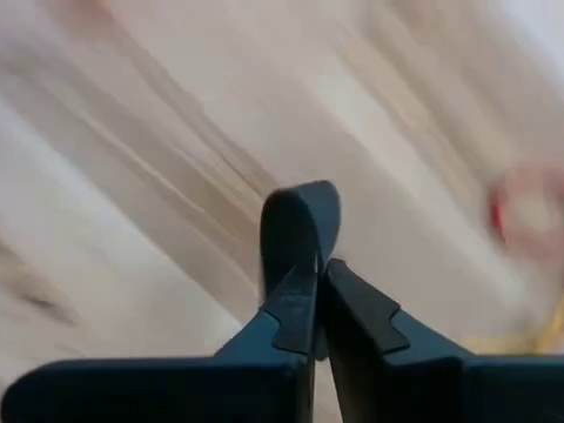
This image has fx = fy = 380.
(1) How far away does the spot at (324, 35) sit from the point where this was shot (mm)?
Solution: The depth is 151 mm.
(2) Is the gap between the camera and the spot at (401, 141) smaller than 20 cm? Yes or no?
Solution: Yes
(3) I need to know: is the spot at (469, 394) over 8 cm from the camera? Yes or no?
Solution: No
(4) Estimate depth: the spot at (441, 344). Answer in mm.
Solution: The camera is 61 mm from the spot at (441, 344).
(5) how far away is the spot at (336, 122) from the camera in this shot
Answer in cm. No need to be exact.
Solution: That's 16 cm.
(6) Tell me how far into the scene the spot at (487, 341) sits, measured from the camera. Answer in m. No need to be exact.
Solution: Roughly 0.17 m.
